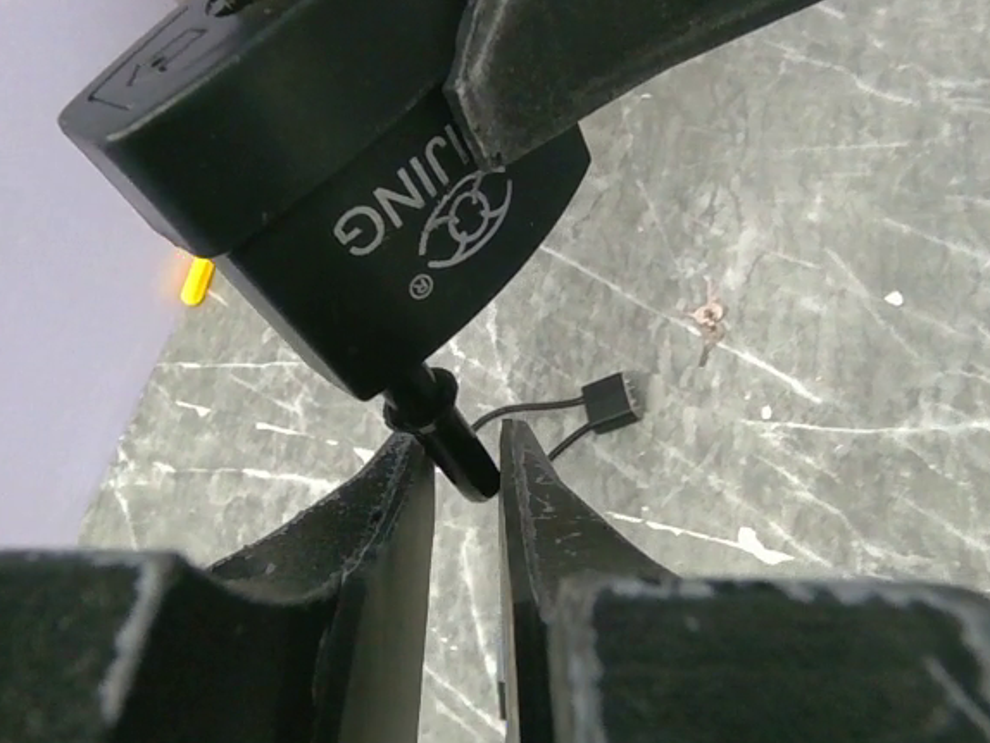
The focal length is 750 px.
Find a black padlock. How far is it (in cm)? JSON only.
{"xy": [264, 124], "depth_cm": 7.6}
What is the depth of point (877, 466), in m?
0.427
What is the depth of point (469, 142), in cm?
9.0
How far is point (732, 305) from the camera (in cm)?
50.5
